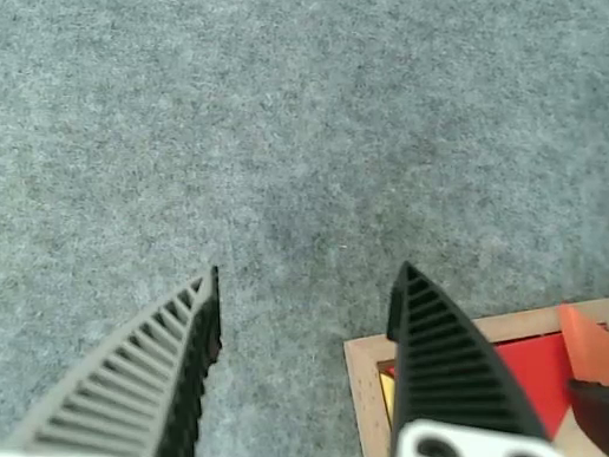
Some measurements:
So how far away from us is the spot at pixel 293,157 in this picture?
About 19 centimetres.
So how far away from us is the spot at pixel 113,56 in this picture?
About 19 centimetres.
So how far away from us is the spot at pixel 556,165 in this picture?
About 21 centimetres.
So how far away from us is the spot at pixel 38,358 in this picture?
About 19 centimetres.
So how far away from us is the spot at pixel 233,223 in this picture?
About 19 centimetres.
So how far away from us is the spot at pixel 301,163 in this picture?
About 19 centimetres.
